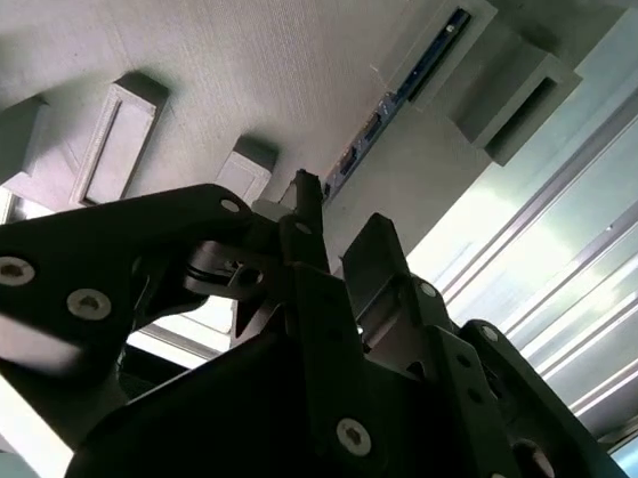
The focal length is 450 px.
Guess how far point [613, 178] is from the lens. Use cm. 19.2 cm
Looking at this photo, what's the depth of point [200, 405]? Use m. 0.066 m
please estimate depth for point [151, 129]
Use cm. 16.7 cm
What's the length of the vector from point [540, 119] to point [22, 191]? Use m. 0.205 m
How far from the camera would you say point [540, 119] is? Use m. 0.148 m
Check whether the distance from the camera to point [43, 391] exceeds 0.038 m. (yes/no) yes
